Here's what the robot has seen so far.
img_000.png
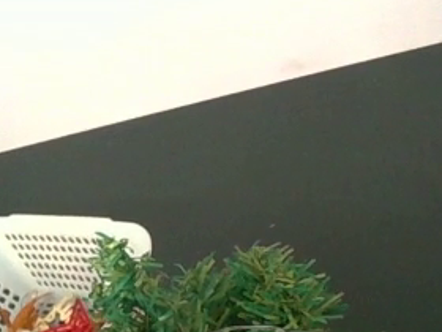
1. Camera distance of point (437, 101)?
Approximately 667 mm.
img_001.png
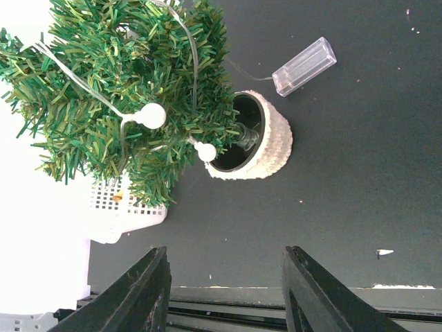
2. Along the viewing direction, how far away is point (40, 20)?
Somewhere near 743 mm.
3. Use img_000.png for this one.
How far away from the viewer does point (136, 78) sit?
It's roughly 843 mm from the lens.
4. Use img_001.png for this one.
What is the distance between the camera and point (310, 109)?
About 326 mm.
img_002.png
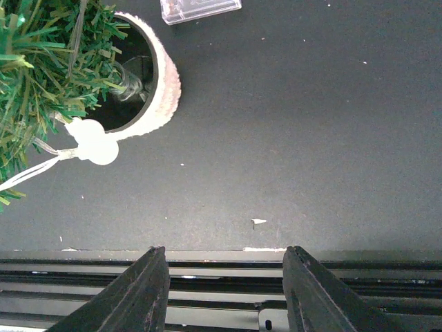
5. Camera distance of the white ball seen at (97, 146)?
I'd say 130 mm.
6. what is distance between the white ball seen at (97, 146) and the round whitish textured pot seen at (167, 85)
Straight line: 113 mm.
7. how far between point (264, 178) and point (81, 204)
Roughly 215 mm in a straight line.
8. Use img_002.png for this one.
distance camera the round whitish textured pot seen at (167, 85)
I'd say 226 mm.
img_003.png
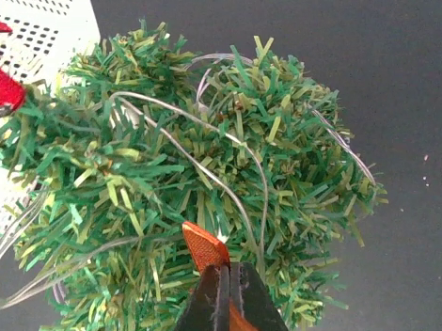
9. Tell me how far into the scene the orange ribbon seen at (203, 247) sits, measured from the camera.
95 mm.
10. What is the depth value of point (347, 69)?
Roughly 395 mm.
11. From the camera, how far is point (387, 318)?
It's roughly 343 mm from the lens.
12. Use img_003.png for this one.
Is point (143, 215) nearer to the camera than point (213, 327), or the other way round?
Point (213, 327), by the look of it.
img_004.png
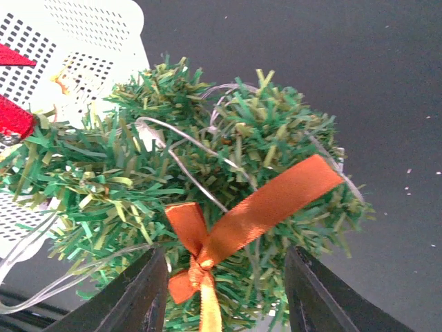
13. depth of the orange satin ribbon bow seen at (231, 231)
Close to 100 mm.
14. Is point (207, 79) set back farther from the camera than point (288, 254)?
yes
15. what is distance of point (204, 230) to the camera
Maybe 108 mm.
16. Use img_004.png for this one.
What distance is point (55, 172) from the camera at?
That's 77 mm.
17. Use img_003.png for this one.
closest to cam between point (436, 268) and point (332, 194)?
Point (332, 194) is closer to the camera.
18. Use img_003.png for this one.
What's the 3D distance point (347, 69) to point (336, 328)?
About 263 mm.
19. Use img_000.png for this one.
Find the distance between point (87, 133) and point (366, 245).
approx 486 mm
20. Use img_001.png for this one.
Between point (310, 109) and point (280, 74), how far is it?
64 mm
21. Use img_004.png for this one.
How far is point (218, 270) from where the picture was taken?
Maybe 149 mm.
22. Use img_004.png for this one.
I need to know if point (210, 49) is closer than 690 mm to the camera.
yes
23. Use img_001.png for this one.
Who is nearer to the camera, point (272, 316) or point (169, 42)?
Point (169, 42) is closer to the camera.
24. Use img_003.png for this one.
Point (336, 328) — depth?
Close to 348 mm.
